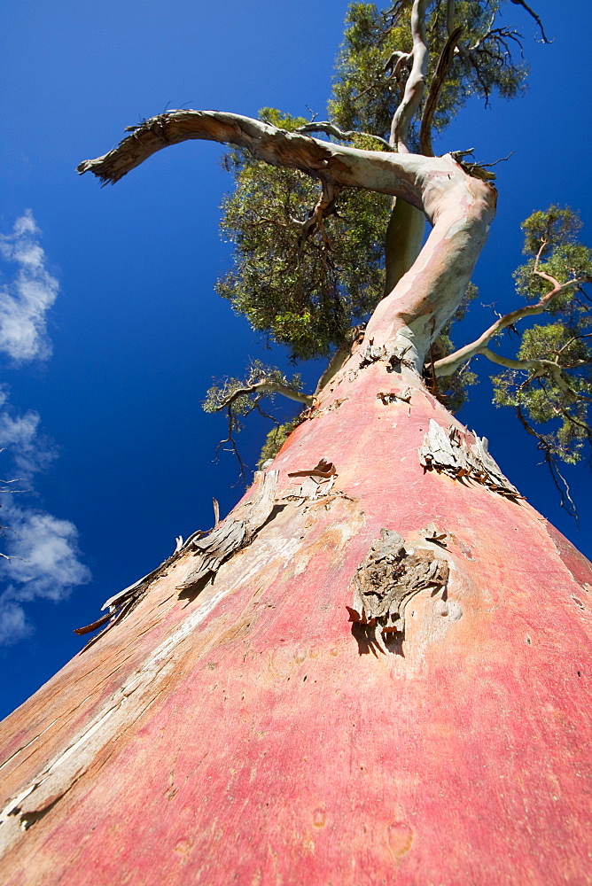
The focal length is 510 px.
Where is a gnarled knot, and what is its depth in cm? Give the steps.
Pixel: (392, 584)
Edges: (363, 625), (417, 547)
Apparent size = sqrt((417 - 363)^2 + (625 - 547)^2) = 95 px
True size ≈ 24.0 cm
Depth = focal length * true size / apparent size = 510 * 24.0 / 95 = 128.8 cm
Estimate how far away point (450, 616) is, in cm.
122.9
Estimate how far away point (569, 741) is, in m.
1.07
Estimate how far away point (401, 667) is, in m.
1.17
